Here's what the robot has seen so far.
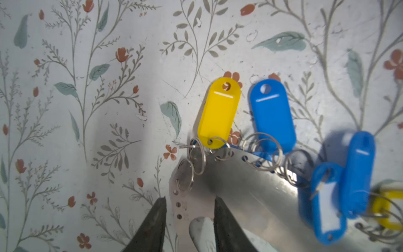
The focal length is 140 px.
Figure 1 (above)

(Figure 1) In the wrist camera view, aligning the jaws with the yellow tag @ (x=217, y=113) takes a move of 2.2 cm to the right and 4.9 cm up.
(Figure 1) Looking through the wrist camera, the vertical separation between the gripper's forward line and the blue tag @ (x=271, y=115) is 5.0 cm up.
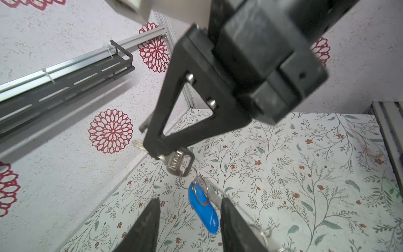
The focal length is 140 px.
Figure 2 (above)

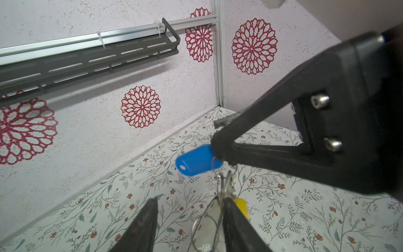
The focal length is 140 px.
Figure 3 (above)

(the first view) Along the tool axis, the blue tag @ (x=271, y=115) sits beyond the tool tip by 2.5 cm.
